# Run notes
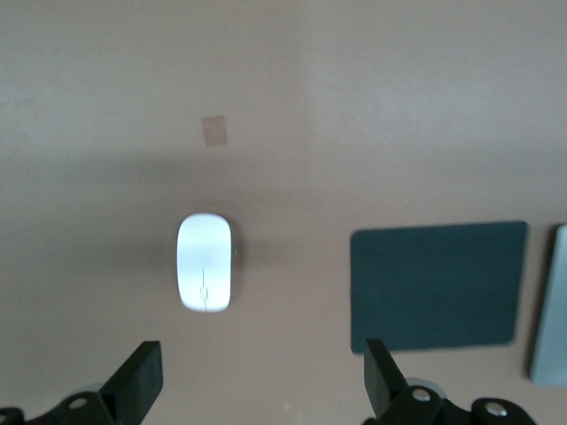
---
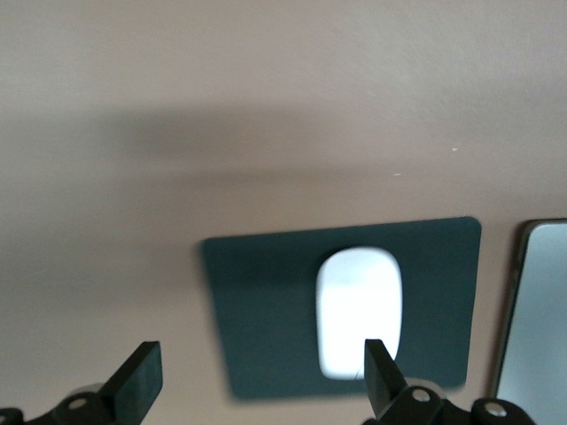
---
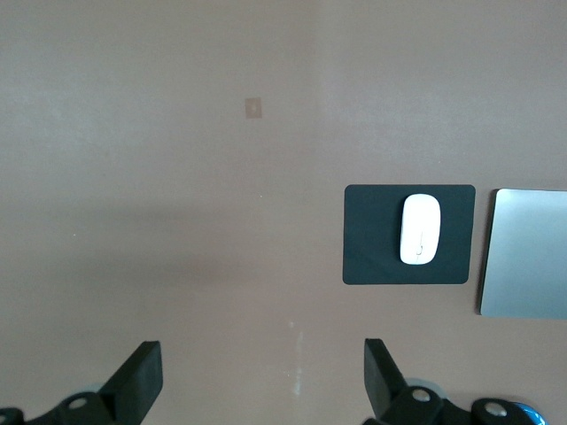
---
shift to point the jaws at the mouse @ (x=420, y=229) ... Right: 222 millimetres, up: 8 millimetres
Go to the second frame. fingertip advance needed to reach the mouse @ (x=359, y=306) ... 104 millimetres
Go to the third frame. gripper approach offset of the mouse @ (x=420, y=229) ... 380 millimetres
